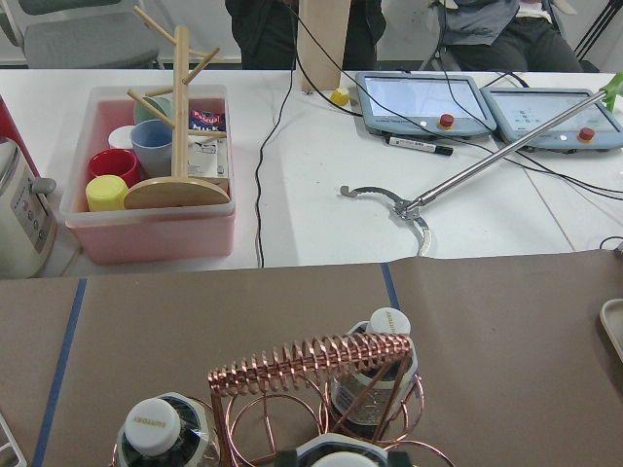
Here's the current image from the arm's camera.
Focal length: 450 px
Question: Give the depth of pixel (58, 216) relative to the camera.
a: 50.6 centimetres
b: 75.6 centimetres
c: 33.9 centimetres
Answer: b

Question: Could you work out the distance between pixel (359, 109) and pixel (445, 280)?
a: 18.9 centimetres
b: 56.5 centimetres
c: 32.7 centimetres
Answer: b

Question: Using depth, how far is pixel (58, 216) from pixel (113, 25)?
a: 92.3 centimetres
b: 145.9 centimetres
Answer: b

